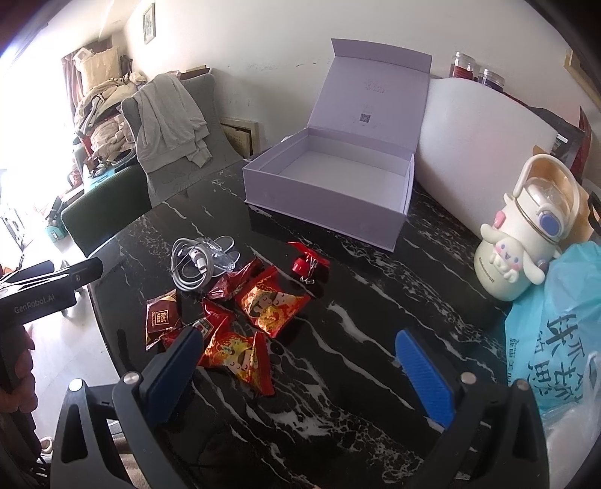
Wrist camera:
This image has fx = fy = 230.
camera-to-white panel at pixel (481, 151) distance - 25.7 cm
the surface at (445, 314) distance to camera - 22.8 cm
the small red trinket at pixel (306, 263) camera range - 24.6 cm
